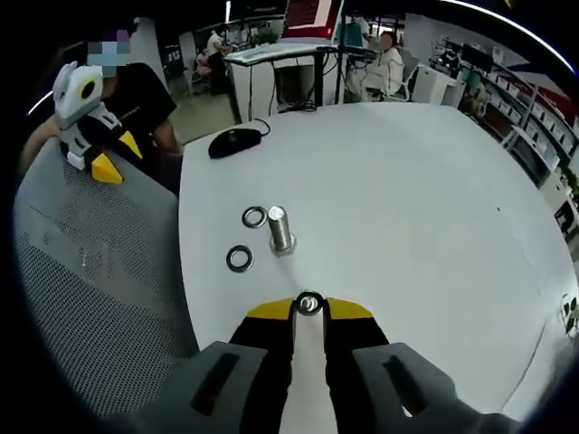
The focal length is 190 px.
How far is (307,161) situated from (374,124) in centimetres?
23.5

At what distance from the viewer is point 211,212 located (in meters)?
0.267

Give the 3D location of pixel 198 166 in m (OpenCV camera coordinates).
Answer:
(-0.205, -0.098, 0.338)

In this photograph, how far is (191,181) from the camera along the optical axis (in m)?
0.314

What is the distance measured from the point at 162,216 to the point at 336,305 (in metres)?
0.294

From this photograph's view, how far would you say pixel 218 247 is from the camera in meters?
0.232

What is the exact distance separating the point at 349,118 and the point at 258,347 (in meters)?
0.493

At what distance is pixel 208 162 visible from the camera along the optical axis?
343 mm

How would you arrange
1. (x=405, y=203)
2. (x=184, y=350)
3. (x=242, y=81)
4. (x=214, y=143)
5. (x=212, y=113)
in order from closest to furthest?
(x=184, y=350) → (x=405, y=203) → (x=214, y=143) → (x=242, y=81) → (x=212, y=113)

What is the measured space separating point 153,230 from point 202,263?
104mm

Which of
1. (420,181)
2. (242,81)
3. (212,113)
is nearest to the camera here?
(420,181)

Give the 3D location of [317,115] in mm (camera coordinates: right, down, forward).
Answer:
(45, -256, 439)

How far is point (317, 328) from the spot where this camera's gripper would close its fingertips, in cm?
7.7

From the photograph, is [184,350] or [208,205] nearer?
[184,350]

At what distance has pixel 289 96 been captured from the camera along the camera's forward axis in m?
2.056

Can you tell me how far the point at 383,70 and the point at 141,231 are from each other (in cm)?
235.8

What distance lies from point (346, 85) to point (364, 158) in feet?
6.536

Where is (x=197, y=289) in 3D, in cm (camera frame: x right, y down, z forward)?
(-12.6, 9.1, 19.8)

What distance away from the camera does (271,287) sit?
0.661 ft

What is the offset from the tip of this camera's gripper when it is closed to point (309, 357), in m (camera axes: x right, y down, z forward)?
(-0.002, 0.089, 0.027)

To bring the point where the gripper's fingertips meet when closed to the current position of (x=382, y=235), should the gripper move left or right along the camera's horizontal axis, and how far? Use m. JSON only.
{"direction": "right", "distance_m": 0.096}

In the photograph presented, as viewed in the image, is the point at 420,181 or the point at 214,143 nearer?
the point at 420,181

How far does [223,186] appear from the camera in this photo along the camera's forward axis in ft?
0.976

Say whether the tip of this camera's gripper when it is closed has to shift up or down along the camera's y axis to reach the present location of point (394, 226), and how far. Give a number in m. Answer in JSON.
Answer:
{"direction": "up", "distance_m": 0.040}

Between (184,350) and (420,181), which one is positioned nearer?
(184,350)

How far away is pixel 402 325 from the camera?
16.6 centimetres

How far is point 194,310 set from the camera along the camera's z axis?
0.181 meters
